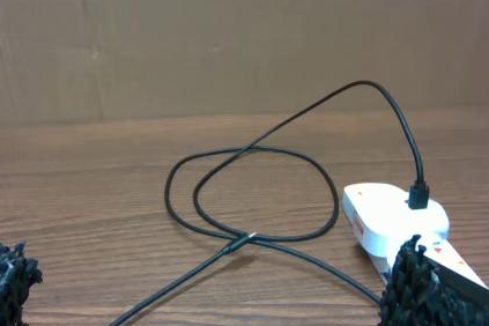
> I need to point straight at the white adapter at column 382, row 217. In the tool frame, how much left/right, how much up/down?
The in-plane displacement from the gripper axis to the white adapter at column 382, row 217 amounts to 13.7cm right and 11.9cm down.
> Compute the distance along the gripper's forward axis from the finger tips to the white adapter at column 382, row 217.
Moving straight along its axis, the tool tip reaches the level of the white adapter at column 382, row 217 after 17.3cm.
